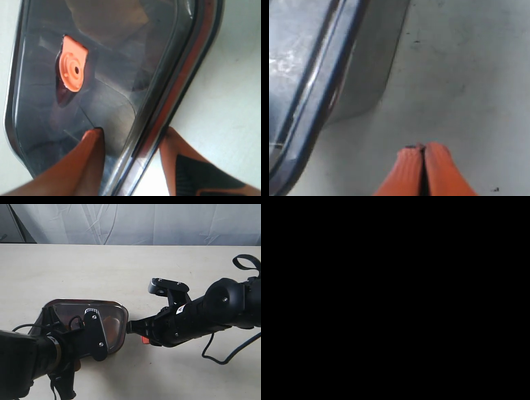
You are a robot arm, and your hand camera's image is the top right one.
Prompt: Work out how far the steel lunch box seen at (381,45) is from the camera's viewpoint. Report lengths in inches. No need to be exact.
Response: 8 in

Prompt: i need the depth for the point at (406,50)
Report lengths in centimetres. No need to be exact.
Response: 21 cm

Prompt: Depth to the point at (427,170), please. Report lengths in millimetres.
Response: 99 mm

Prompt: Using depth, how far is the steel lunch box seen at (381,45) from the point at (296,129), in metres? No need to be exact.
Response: 0.07 m

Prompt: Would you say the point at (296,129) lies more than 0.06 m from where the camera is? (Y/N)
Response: Y

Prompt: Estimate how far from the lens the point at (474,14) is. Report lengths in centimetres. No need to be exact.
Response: 19 cm

